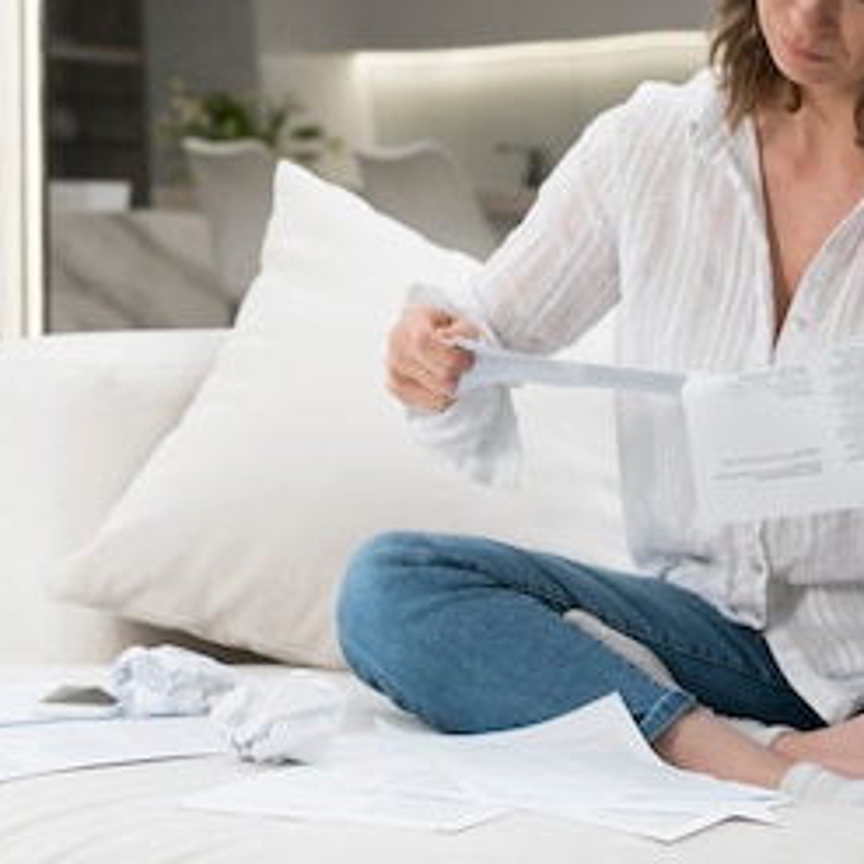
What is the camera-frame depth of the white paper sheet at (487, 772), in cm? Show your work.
Edge pixels: (207, 791), (778, 817)
True size across the view ≈ 35.9 cm
Size in the image = sqrt((778 - 207)^2 + (817 - 791)^2) = 572 px
Focal length ≈ 2690 px
Distance from the camera = focal length * true size / size in the image = 2690 * 35.9 / 572 = 168.8 cm
